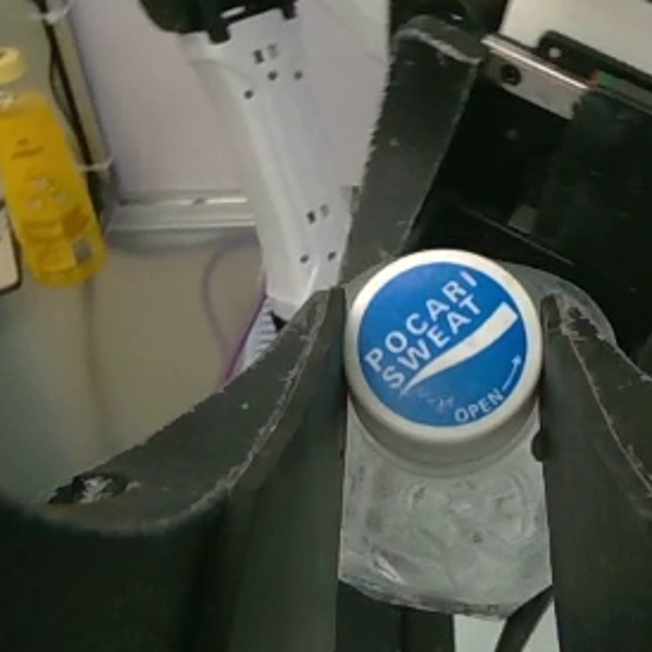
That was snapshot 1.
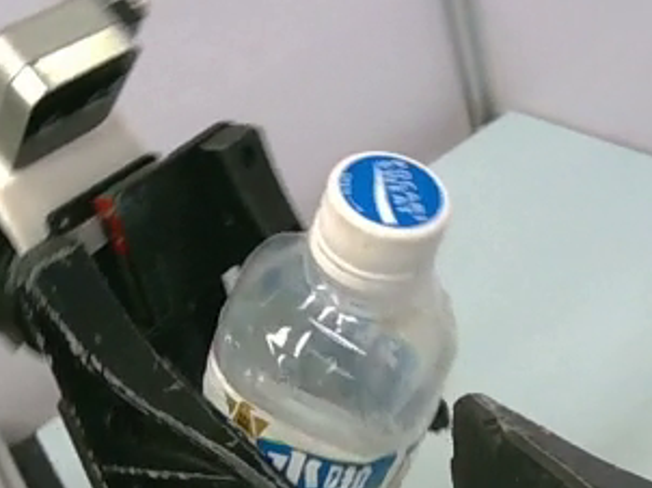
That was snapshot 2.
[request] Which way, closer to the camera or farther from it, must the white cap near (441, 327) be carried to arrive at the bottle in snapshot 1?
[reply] farther
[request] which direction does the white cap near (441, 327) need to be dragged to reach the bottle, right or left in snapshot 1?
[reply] left
